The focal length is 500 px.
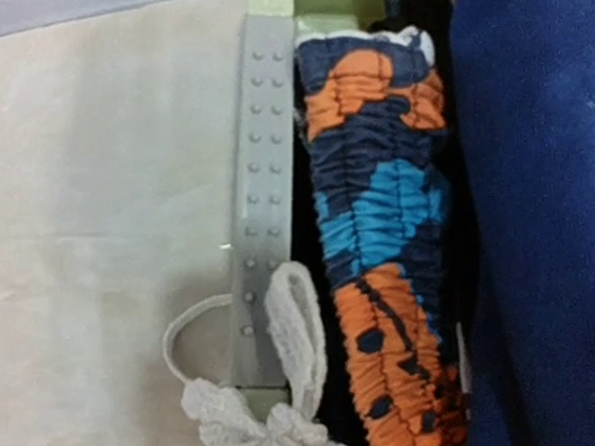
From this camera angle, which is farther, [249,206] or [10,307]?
[10,307]

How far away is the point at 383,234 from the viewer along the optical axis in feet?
0.33

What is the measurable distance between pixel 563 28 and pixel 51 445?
0.20 metres

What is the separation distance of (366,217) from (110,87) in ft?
0.44

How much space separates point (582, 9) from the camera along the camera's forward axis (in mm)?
92

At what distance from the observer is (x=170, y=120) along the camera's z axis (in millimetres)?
186

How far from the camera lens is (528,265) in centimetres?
8.0

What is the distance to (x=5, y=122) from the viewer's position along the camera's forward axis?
180 millimetres

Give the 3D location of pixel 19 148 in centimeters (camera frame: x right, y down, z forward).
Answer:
(-11.2, -3.0, 17.8)

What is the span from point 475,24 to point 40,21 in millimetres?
184

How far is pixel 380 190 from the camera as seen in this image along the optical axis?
10.3cm

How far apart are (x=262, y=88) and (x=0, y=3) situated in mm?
175

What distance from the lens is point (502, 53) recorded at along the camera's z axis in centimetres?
9.5

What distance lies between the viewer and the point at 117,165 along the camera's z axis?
7.11 inches

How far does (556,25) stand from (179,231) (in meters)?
0.14

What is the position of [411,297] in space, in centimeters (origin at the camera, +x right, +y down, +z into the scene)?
(2.3, 1.5, 9.7)

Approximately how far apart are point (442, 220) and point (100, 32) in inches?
6.52

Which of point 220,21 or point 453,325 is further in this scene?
point 220,21

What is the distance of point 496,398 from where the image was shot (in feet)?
0.27

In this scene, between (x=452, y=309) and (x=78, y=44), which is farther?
(x=78, y=44)

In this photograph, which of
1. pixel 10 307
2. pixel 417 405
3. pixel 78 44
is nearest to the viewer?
pixel 417 405

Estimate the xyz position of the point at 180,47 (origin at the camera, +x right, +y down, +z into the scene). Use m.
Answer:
(-0.047, -0.072, 0.192)

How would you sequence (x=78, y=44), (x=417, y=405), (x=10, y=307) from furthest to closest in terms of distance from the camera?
1. (x=78, y=44)
2. (x=10, y=307)
3. (x=417, y=405)
